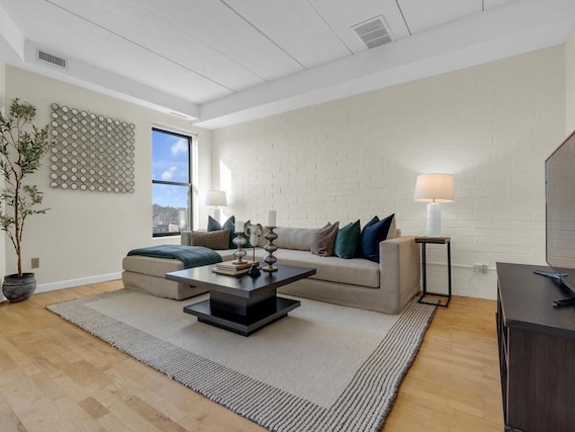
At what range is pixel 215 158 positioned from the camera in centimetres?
533

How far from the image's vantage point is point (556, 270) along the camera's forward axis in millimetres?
1640

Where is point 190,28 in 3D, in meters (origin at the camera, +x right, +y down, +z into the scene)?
(-0.95, -1.82, 2.82)

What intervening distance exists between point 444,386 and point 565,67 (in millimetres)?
3031

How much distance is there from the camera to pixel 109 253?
12.7 ft

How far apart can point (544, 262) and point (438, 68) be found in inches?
86.8

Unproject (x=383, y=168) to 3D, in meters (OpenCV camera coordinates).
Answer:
(1.18, -0.59, 3.65)

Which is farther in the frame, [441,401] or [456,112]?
[456,112]

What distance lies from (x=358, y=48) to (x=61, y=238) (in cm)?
409

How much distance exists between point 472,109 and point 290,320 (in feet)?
9.32

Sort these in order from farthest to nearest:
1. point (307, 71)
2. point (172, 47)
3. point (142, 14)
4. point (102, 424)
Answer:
1. point (307, 71)
2. point (172, 47)
3. point (142, 14)
4. point (102, 424)

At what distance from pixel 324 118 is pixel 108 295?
345cm

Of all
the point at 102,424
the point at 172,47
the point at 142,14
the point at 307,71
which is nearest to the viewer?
the point at 102,424

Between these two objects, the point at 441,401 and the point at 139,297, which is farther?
the point at 139,297

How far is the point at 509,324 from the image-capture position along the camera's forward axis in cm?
112

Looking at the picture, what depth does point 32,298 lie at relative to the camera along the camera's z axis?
9.77ft

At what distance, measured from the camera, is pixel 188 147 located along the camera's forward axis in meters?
5.13

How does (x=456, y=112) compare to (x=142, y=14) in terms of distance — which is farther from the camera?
(x=456, y=112)

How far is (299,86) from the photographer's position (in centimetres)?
380

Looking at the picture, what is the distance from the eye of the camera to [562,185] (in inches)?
60.7

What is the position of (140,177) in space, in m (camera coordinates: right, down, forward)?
(-2.17, -0.57, 4.26)

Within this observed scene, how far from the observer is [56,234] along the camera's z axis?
3396mm

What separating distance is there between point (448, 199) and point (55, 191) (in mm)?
4372
